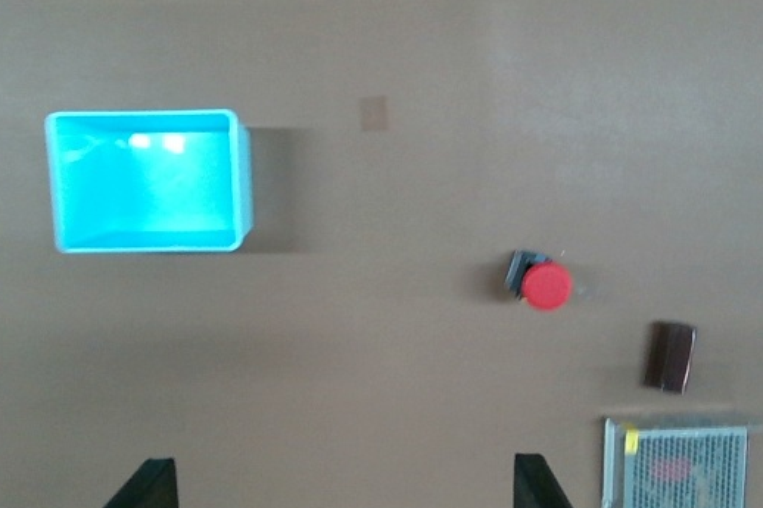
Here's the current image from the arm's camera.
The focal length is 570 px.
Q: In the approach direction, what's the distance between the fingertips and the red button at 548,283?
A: 11 inches forward.
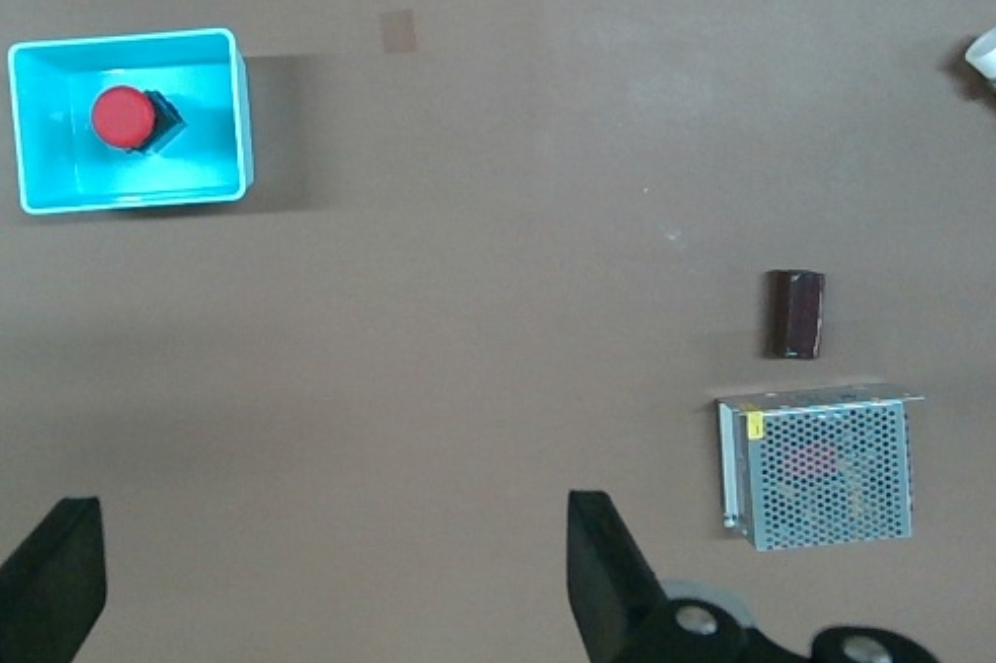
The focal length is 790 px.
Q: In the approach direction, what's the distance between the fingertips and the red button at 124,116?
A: 13 inches forward.
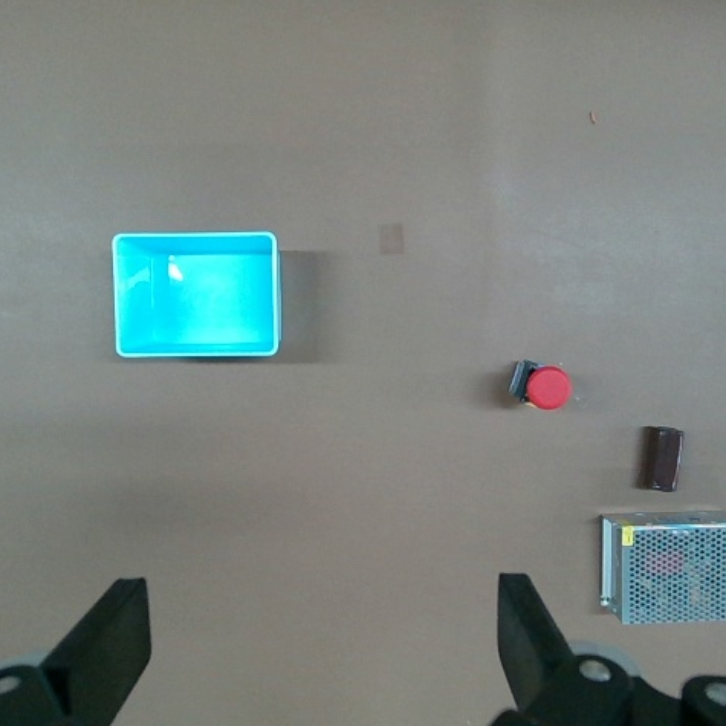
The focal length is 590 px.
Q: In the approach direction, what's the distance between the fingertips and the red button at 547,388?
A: 14 inches forward.
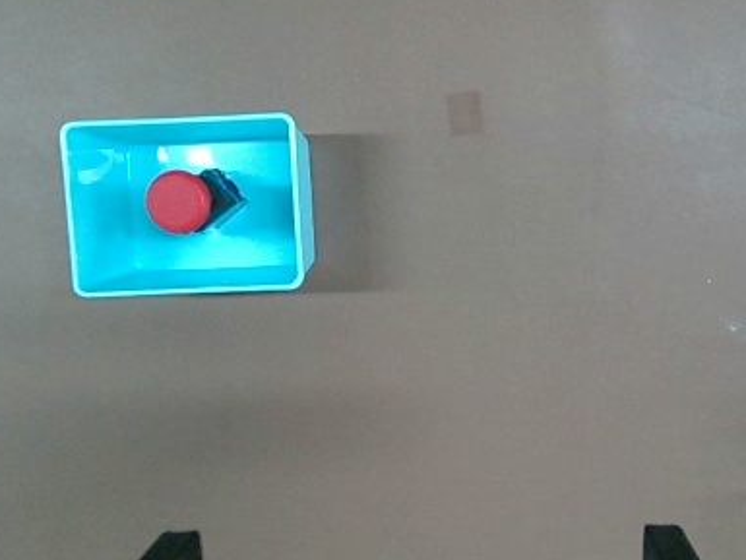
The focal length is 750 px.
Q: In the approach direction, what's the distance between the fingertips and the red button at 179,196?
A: 11 inches forward.
